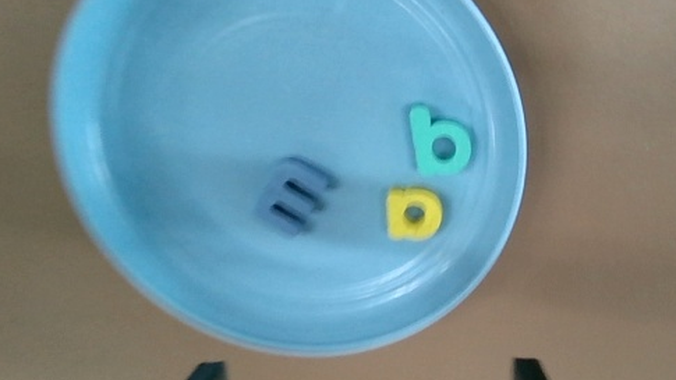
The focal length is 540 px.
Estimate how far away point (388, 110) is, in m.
0.24
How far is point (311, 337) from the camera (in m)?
0.27
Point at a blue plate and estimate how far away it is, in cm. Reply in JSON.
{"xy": [208, 41], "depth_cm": 22.8}
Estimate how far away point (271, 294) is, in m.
0.27
